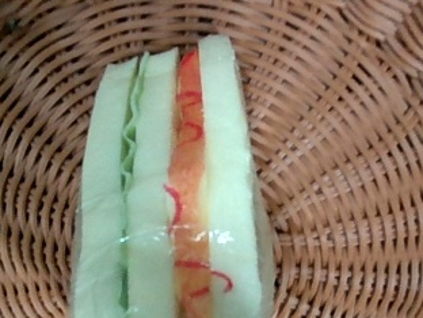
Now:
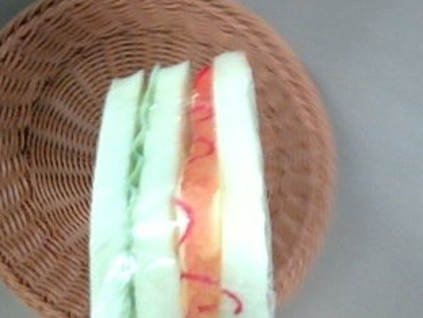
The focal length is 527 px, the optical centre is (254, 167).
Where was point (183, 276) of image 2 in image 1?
moved
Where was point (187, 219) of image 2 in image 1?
moved
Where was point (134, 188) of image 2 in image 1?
moved
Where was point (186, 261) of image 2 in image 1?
moved
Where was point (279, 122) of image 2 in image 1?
out of view
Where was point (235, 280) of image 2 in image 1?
moved
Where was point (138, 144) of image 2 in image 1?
moved
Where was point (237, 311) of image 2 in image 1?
moved
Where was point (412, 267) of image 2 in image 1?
out of view
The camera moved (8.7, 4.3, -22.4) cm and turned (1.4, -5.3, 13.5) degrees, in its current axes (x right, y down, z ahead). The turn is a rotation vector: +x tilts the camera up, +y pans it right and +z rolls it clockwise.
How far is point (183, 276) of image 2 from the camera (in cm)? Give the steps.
Match in image 1: it moved, so can't triangulate
Estimated depth: about 12.5 cm
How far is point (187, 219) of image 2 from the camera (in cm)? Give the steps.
Match in image 1: it moved, so can't triangulate
Estimated depth: about 12.9 cm
